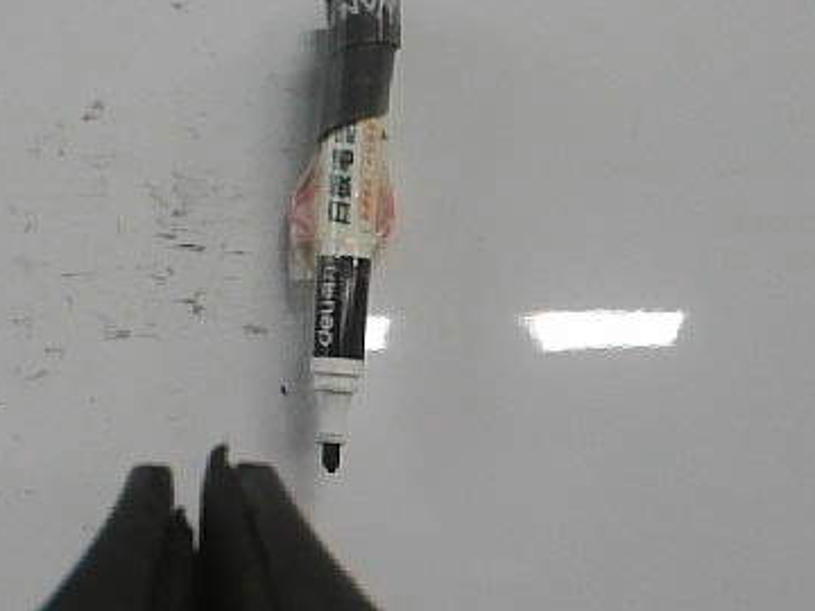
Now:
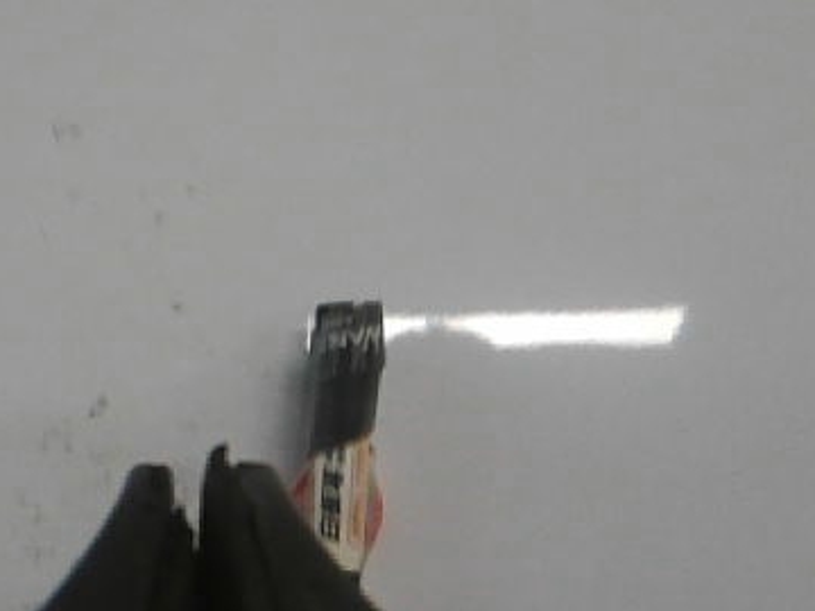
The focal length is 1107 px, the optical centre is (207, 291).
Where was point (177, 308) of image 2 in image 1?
[177, 8]
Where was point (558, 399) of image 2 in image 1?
[584, 100]
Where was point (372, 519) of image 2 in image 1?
[384, 214]
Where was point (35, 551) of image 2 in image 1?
[26, 258]
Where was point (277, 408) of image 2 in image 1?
[284, 111]
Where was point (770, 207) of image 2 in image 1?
out of view
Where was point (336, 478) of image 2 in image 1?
[345, 160]
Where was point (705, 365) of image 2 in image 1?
[741, 64]
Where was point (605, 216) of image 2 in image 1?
out of view
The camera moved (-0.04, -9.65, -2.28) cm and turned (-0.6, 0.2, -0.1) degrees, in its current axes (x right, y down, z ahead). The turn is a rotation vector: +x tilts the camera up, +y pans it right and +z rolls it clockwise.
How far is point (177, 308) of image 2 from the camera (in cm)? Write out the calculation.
In image 1: (177, 8)
Lens distortion: small
Corrected for the turn = (177, 8) rotated by (0.6, -0.2, 0.1) degrees = (174, -4)
Shift in y = -4 - 308 = -312 px
Pixels from centre = -4 - 291 = -295 px
Depth = (focal length * move down - pixels from centre * move ahead) / shift = (1107 * (-9.65) - (-295) * (-2.28)) / (-312) = (-10682.55 - 672.6) / (-312) = -11355.15 / (-312) = 36.4 cm
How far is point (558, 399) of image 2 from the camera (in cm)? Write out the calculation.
In image 1: (584, 100)
Lens distortion: small
Corrected for the turn = (584, 100) rotated by (0.6, -0.2, 0.1) degrees = (581, 89)
Shift in y = 89 - 399 = -310 px
Pixels from centre = 89 - 291 = -202 px
Depth = (focal length * move down - pixels from centre * move ahead) / shift = (1107 * (-9.65) - (-202) * (-2.28)) / (-310) = (-10682.55 - 460.56) / (-310) = -11143.11 / (-310) = 35.9 cm
